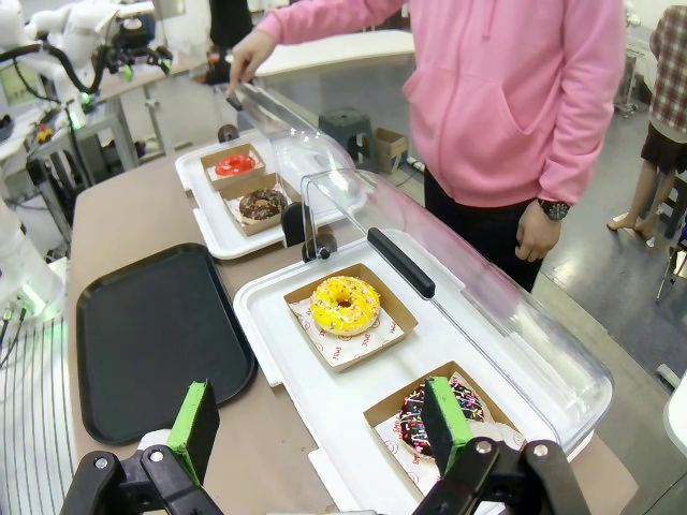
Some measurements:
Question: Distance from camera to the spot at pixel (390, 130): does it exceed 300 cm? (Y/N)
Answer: N

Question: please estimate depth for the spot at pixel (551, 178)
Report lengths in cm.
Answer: 51.7 cm

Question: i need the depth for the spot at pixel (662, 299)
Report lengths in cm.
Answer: 134.9 cm

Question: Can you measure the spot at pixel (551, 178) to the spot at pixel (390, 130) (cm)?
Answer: 199.0 cm

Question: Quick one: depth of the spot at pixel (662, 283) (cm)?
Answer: 139.6 cm

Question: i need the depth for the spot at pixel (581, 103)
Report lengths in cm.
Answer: 44.3 cm

